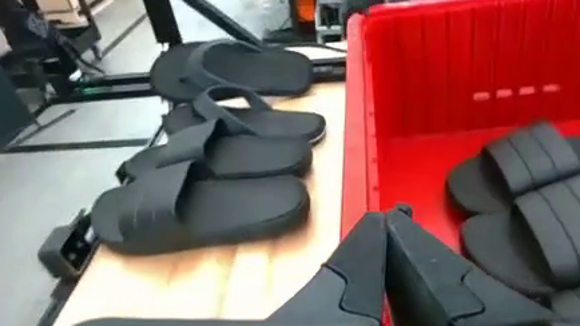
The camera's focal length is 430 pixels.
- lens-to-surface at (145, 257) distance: 55.2 cm.
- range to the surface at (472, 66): 55.1 cm.
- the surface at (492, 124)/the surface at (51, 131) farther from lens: The surface at (51, 131).
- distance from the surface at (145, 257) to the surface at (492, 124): 50.2 cm.
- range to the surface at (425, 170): 56.4 cm.
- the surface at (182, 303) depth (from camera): 48.6 cm.
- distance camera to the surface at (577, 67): 52.9 cm.
